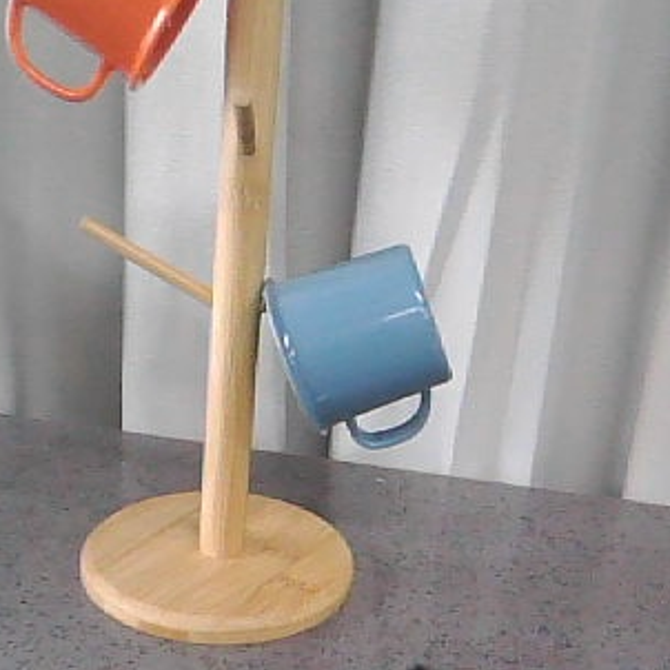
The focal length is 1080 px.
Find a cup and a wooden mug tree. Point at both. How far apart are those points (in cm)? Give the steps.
Cup: pixel (353, 325), depth ~ 46.5 cm
Wooden mug tree: pixel (220, 564), depth ~ 52.5 cm
Gap across the image ~ 12.6 cm
Depth gap = 52.5 - 46.5 = 6.0 cm
Total distance = sqrt(gap across the image**2 + depth gap**2) = sqrt(12.6**2 + 6.0**2) = 14.0 cm
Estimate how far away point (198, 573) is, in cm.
51.5
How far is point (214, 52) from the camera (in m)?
0.60
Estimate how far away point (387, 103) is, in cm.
59.0
